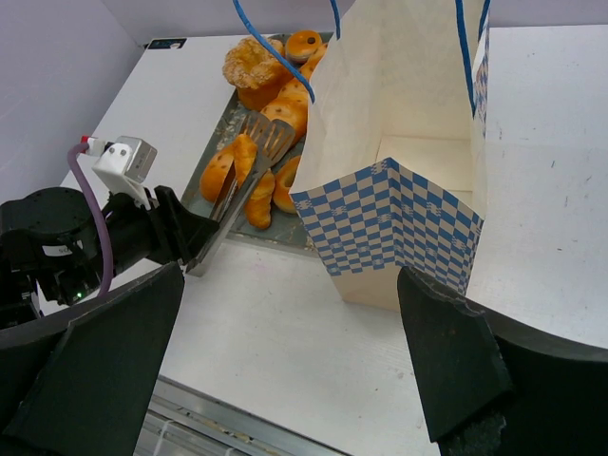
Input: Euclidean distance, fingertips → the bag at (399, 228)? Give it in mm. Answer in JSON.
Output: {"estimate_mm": 202}
